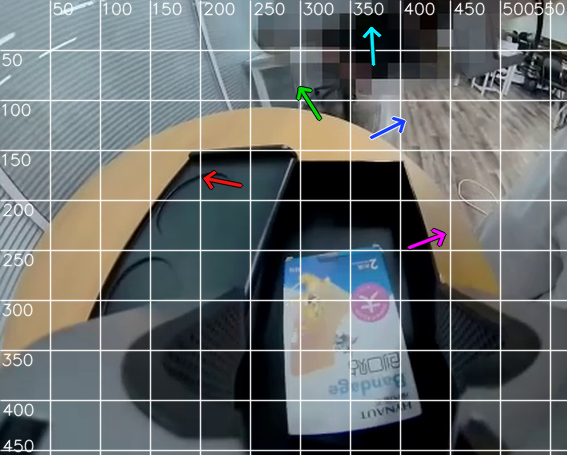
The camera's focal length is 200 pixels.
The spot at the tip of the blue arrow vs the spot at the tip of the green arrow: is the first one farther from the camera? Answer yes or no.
No.
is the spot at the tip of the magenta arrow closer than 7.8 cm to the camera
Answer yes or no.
No.
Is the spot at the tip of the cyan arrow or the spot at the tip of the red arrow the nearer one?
spot at the tip of the cyan arrow
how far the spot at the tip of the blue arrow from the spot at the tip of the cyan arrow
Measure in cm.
227.3
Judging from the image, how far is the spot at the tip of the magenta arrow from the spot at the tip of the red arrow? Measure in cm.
26.5
